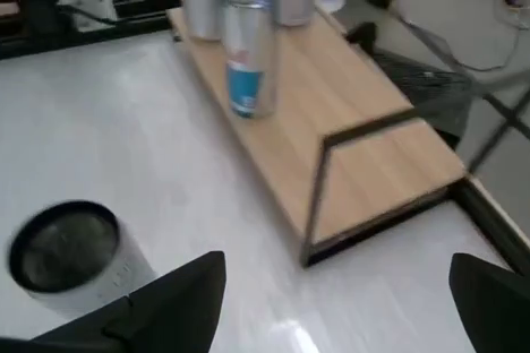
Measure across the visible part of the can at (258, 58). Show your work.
Actual size ≈ 4.8 cm
Edges: (227, 58), (276, 58)
Size in pixels = 276 - 227 = 49 px
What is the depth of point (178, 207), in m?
0.394
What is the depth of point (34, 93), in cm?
46.6
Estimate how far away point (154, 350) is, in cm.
6.8
